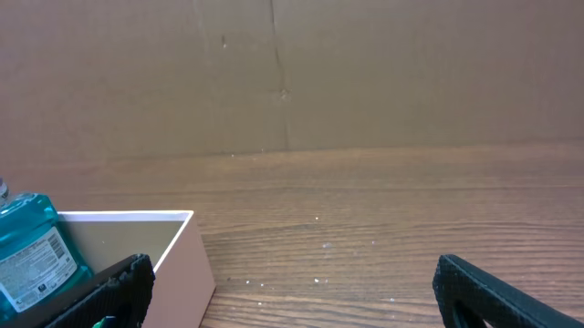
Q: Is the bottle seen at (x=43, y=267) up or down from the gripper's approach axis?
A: down
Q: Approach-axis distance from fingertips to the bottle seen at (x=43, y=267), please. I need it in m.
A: 0.138 m
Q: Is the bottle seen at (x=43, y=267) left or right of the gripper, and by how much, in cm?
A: left: 23.4 cm
